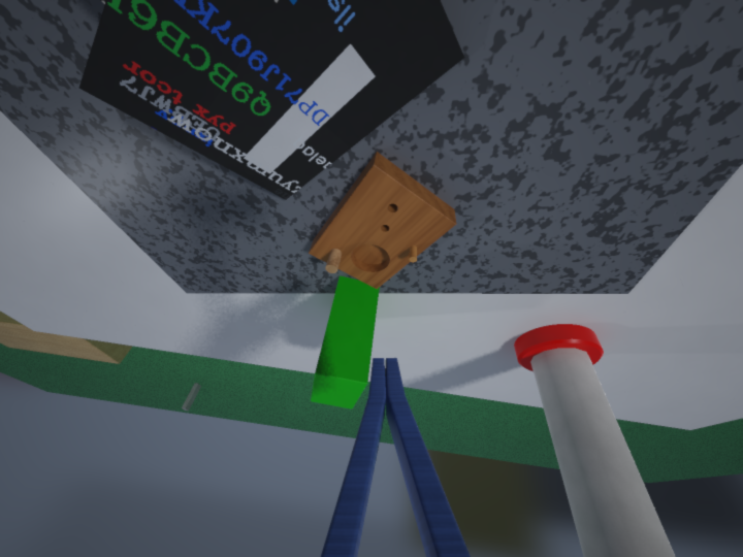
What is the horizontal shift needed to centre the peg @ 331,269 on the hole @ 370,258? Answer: 30 mm
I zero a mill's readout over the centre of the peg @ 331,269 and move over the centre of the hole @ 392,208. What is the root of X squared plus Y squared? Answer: 68 mm
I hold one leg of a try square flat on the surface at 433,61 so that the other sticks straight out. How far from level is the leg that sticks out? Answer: 68°
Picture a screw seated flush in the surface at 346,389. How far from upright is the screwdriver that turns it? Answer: 0°
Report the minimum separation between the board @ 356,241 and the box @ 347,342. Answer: 14 mm
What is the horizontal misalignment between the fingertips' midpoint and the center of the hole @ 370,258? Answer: 46 mm
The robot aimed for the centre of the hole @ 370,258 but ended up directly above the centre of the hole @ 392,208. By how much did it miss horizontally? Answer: 56 mm
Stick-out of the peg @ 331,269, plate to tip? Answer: 20 mm
